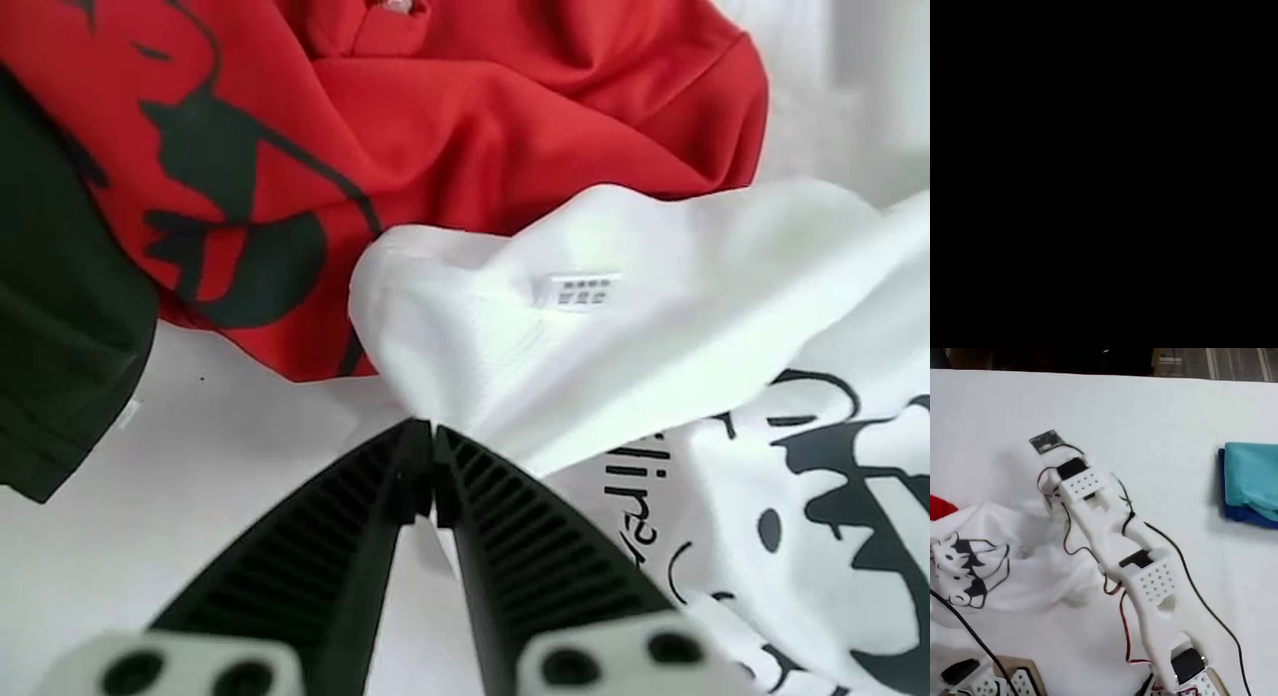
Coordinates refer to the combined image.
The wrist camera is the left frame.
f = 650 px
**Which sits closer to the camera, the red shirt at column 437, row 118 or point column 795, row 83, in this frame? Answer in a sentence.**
Depth-wise, of the red shirt at column 437, row 118 and point column 795, row 83, the nearer is the red shirt at column 437, row 118.

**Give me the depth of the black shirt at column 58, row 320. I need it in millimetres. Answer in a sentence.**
From where the picture was taken, the black shirt at column 58, row 320 is about 157 millimetres away.

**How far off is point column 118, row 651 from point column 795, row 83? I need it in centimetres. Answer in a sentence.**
As the crow flies, point column 795, row 83 to point column 118, row 651 is 20.3 centimetres.

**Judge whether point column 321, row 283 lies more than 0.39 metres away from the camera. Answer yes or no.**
no

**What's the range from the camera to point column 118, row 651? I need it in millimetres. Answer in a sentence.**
The distance between the lens and point column 118, row 651 is 72 millimetres.

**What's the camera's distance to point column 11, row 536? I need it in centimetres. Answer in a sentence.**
The depth of point column 11, row 536 is 24.1 centimetres.

